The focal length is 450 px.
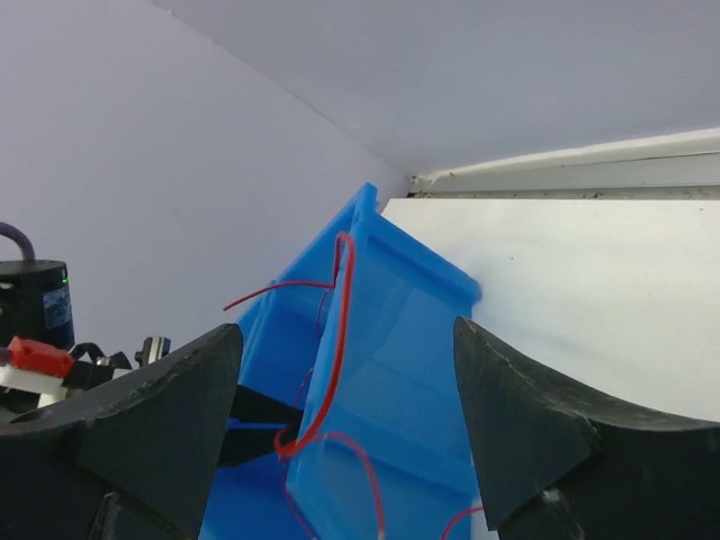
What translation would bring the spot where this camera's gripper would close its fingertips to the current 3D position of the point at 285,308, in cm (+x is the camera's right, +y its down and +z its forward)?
(-6.1, 1.1, 23.2)

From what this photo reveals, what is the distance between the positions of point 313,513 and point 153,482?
0.128m

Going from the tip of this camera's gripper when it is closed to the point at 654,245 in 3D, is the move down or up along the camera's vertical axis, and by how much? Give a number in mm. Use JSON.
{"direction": "up", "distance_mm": 33}

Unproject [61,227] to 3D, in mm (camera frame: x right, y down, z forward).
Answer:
(-349, -53, 509)

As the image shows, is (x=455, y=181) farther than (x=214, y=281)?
No

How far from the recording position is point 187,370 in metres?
0.102

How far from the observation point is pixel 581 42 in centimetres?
23.3

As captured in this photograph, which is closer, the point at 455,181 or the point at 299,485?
the point at 299,485

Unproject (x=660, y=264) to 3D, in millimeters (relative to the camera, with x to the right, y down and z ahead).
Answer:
(148, -4, 218)

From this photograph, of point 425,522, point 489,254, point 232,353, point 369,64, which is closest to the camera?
point 232,353

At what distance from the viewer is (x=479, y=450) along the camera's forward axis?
0.117 m

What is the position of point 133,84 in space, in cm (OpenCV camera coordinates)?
(-26.5, -21.8, 51.0)

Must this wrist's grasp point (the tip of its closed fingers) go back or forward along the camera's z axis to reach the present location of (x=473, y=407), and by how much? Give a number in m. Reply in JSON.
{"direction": "back", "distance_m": 0.025}

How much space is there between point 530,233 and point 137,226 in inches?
17.65

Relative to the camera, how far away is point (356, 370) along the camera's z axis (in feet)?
0.802

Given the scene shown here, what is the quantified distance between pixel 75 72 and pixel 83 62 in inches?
0.57

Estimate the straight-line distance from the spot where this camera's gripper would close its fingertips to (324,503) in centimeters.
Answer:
9.6

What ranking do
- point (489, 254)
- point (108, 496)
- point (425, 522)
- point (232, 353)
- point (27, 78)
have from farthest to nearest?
point (27, 78)
point (489, 254)
point (425, 522)
point (232, 353)
point (108, 496)

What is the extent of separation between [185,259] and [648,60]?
0.504 meters

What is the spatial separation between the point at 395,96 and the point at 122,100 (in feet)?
1.062

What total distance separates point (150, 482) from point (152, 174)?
51.8 centimetres

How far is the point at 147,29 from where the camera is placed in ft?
1.663

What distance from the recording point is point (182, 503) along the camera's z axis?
9.9 centimetres

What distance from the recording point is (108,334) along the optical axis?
541 mm

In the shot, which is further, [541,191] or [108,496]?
[541,191]

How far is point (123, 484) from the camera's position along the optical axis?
0.075 metres

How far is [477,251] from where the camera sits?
0.361m
